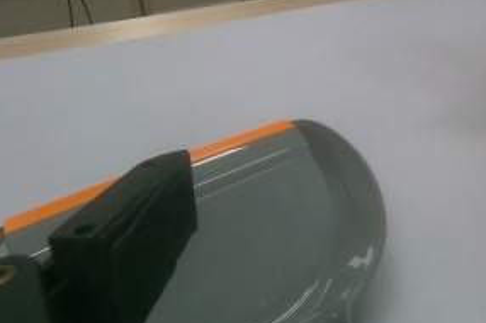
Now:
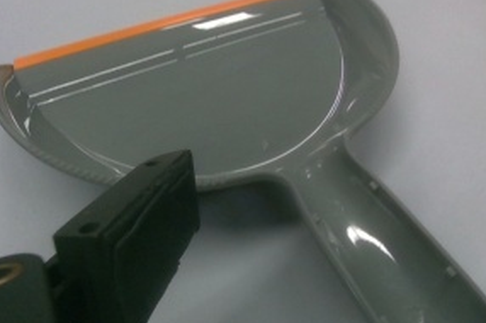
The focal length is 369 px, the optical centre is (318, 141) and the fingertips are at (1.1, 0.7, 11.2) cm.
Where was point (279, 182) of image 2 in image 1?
out of view
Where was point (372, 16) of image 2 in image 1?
[353, 156]
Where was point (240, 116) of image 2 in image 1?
[238, 270]
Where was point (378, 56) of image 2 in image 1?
[362, 199]
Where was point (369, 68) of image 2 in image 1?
[356, 215]
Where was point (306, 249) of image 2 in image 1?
out of view
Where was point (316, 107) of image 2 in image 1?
[309, 260]
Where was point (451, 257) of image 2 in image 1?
out of view
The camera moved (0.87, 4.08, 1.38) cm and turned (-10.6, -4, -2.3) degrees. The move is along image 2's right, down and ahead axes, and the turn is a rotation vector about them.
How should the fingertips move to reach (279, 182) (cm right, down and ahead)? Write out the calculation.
Same point in image 1: out of view, so can't triangulate
Depth by eye ≈ 15.6 cm
Right of the camera = (x - centre x) * depth / focal length = (279 - 318) * 15.6 / 369 = -1.6 cm
Down from the camera = (y - centre y) * depth / focal length = (182 - 141) * 15.6 / 369 = 1.7 cm
From the fingertips = (right, down, depth) - fingertips = (-1.6, 1.7, 15.6) - (1.1, 0.7, 11.2) = (-2.7, 1.0, 4.4) cm
Would the fingertips close on that exact spot? no
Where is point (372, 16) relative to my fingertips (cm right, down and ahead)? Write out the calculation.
Same point in image 1: (353, 156)
Lens distortion: small
With the camera's turn undone = (353, 156) rotated by (10.6, 4, 2.3) degrees = (380, 89)
Parallax in y = 89 - 16 = 73 px
Pixels from centre = 89 - 141 = -52 px
Depth = (focal length * move down - pixels from centre * move ahead) / parallax = (369 * 4.08 - (-52) * 1.38) / 73 = (1505.52 - (-71.76)) / 73 = 1577.28 / 73 = 21.6 cm
Right of the camera = (x - centre x) * depth / focal length = (372 - 318) * 21.6 / 369 = 3.2 cm
Down from the camera = (y - centre y) * depth / focal length = (16 - 141) * 21.6 / 369 = -7.3 cm
From the fingertips = (right, down, depth) - fingertips = (3.2, -7.3, 21.6) - (1.1, 0.7, 11.2) = (2.1, -8.0, 10.4) cm
Would the fingertips close on that exact spot? no
